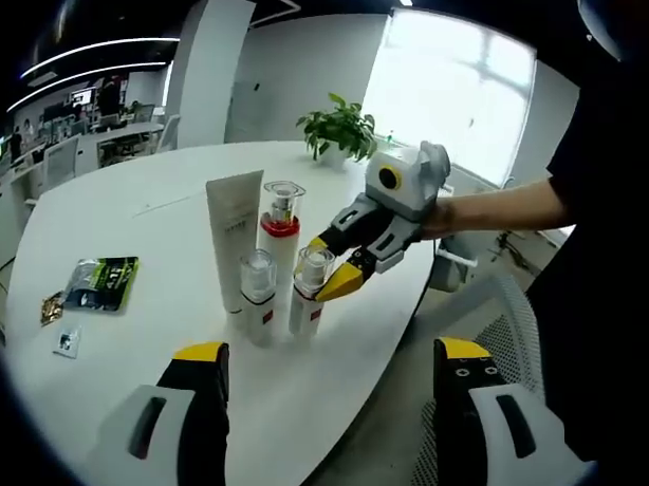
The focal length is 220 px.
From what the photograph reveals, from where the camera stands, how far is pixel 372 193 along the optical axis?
251mm

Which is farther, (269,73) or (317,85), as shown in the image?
(269,73)

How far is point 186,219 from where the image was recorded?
422 millimetres

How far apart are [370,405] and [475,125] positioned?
2478mm

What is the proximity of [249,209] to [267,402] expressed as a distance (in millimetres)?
197

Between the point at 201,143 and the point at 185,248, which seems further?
the point at 201,143

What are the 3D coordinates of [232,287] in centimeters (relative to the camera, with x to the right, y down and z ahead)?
(-9.6, 4.7, 21.6)

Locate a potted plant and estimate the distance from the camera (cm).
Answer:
(338, 125), 89.0 cm

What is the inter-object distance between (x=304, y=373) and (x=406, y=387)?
133 millimetres

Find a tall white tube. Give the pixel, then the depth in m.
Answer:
[235, 236], 0.189 m

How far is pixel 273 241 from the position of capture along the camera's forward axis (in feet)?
0.76

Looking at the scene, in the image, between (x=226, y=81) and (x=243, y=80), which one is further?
(x=243, y=80)

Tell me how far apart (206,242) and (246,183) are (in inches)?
10.15

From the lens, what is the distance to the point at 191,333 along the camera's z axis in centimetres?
22.8

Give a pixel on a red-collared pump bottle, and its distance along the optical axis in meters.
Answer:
(282, 215), 0.229 meters

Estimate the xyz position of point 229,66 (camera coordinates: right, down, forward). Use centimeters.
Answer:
(-126.8, -230.9, 205.0)

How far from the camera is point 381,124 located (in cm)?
221.3

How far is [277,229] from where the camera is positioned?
22.9 cm

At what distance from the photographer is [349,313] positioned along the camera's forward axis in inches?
12.64

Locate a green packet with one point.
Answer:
[104,283]

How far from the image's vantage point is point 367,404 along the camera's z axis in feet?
0.69
